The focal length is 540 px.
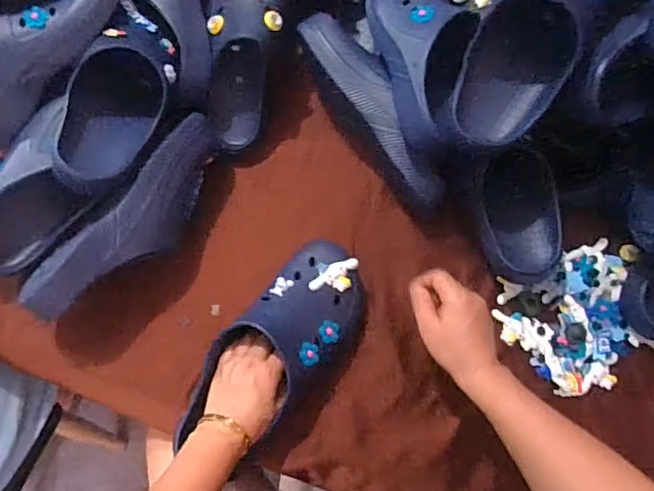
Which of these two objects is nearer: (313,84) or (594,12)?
(594,12)

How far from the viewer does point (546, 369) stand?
0.63 meters

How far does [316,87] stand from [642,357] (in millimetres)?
557

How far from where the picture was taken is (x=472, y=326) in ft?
1.73

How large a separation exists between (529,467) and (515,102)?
356mm

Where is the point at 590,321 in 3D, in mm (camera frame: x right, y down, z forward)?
(312, 89, 635)

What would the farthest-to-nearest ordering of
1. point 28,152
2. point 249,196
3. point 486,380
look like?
1. point 249,196
2. point 28,152
3. point 486,380

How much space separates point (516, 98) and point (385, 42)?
0.582 ft

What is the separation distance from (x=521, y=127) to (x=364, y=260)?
24.8cm

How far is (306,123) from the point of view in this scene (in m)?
0.79

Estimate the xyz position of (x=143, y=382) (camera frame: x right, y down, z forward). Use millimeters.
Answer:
(-220, 163, 642)

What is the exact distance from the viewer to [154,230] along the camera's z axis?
628mm

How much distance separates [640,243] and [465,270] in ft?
0.68

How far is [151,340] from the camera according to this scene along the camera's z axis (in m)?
0.65

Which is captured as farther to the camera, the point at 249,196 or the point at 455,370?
the point at 249,196

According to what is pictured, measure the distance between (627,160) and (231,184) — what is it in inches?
19.79

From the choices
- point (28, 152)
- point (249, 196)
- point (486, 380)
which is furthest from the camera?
point (249, 196)

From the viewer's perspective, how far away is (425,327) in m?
0.55

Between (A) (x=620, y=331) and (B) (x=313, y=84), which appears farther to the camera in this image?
(B) (x=313, y=84)

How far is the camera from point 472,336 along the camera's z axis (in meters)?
0.52

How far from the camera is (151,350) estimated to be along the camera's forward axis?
64.6cm

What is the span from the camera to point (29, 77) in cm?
62.6

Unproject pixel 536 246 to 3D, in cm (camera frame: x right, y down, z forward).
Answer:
(24.5, 0.1, 62.8)
